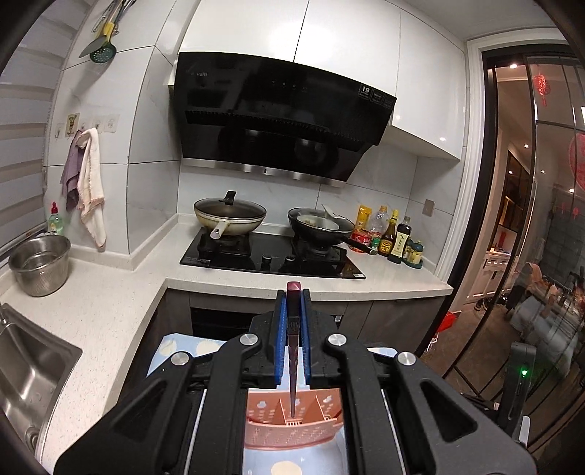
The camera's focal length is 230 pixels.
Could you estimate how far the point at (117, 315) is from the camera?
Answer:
Approximately 42 cm.
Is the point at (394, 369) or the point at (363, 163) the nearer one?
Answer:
The point at (394, 369).
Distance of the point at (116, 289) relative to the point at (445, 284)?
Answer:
Around 144 cm, point to point.
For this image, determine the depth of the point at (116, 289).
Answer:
The point at (116, 289) sits about 50 cm away.
